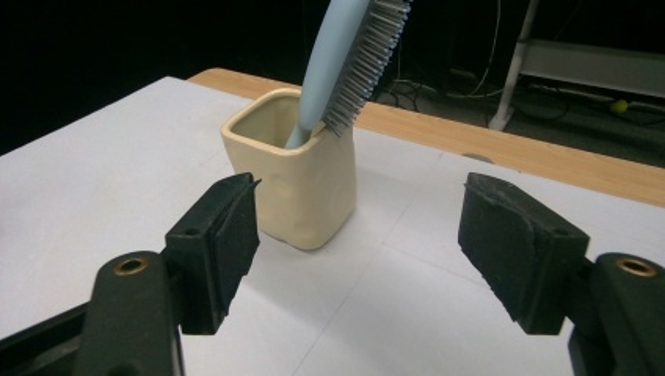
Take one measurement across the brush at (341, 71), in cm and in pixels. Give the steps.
True size ≈ 4.2 cm
Endpoints: (309, 60), (376, 84)
Size in the image = sqrt((376 - 309)^2 + (84 - 60)^2) = 71 px
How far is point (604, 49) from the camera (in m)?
1.255
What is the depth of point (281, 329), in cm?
24.4
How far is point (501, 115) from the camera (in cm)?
154.0
